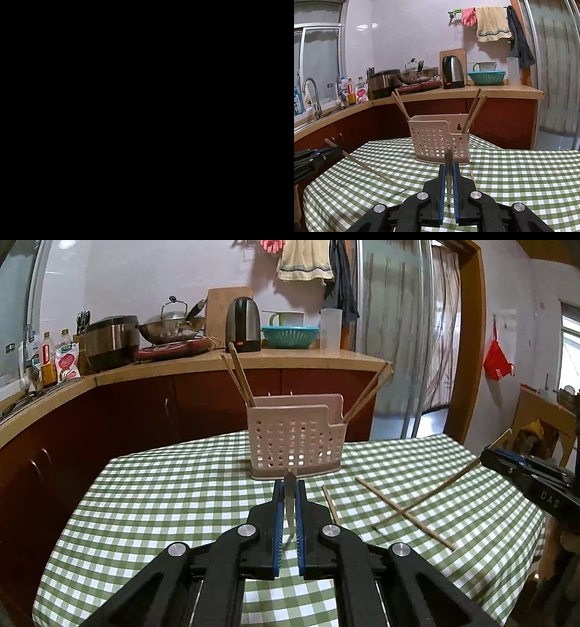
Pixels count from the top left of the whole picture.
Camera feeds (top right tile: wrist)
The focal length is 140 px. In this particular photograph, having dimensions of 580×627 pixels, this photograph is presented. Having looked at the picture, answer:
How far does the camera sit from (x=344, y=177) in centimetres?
39.7

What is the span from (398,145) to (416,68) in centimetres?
62.4

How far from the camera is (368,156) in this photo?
53.8 centimetres

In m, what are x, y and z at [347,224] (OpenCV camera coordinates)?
(-0.225, 0.243, 0.201)

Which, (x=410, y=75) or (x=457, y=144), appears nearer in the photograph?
(x=457, y=144)

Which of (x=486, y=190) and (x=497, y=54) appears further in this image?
(x=497, y=54)

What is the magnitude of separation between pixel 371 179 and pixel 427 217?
1.360 ft

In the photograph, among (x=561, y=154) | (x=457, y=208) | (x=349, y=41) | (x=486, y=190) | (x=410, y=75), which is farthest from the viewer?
(x=349, y=41)

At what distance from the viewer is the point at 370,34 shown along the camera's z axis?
1539mm

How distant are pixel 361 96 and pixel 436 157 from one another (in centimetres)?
110.5

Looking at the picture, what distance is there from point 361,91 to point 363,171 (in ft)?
3.298

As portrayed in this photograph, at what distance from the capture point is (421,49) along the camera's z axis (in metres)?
1.349

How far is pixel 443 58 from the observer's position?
86.1 cm

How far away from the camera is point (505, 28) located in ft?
2.885

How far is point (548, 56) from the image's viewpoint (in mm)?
1039

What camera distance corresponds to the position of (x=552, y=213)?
0.157 m

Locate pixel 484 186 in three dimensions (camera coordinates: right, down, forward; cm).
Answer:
(11.6, 17.4, 29.9)

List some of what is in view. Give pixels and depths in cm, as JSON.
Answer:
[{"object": "bench", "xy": [538, 185], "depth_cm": 25.0}, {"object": "perforated basket", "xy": [440, 140], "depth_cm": 40.5}]
